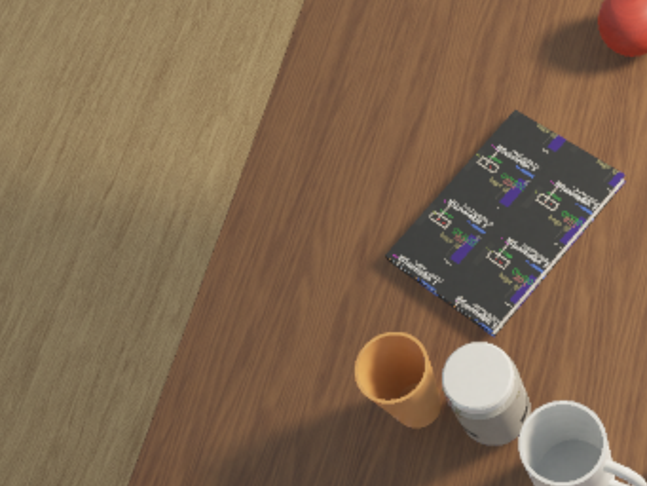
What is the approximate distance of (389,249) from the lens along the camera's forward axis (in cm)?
110.4

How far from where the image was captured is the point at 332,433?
1.027 meters

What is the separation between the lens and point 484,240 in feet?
3.473

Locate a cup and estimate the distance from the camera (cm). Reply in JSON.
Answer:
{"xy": [397, 374], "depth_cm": 99.8}

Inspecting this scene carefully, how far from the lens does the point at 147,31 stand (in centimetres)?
249.2

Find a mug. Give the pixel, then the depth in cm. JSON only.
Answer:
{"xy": [568, 456], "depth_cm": 93.9}

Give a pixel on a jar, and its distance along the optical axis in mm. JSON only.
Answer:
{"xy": [486, 393], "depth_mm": 884}

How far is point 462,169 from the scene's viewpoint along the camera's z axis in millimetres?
1106

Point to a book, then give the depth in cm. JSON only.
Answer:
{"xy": [505, 221], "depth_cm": 106.1}
